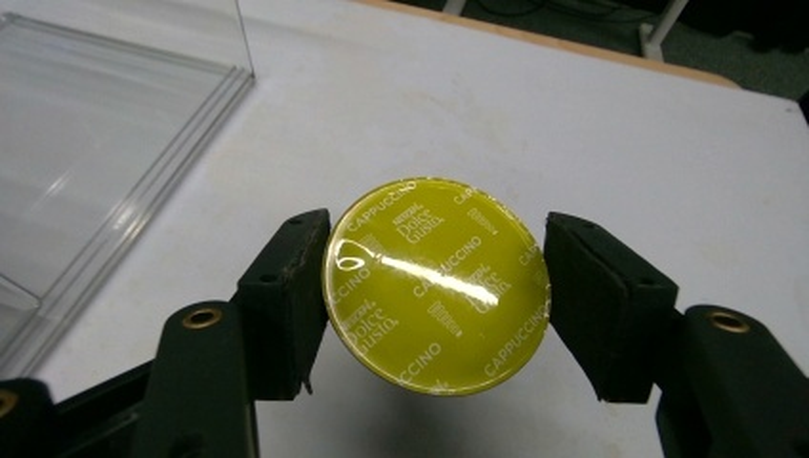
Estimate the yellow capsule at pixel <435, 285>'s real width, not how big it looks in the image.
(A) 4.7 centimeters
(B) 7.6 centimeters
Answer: A
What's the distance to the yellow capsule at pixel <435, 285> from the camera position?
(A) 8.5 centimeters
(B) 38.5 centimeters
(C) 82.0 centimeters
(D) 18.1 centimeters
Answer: A
